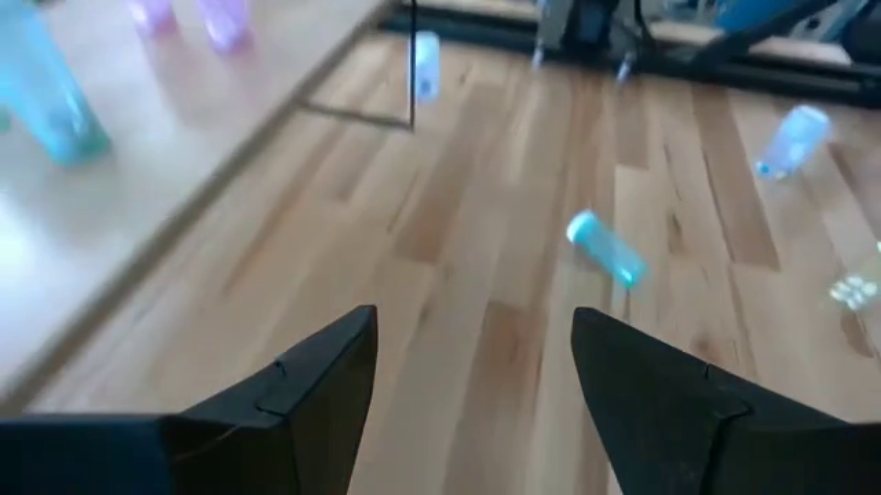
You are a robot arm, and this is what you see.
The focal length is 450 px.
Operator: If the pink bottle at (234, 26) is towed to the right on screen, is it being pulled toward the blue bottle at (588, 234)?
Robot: yes
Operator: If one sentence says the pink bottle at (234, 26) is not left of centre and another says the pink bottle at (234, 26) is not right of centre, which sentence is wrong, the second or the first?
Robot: the first
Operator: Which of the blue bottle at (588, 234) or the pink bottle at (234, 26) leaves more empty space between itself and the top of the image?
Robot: the blue bottle
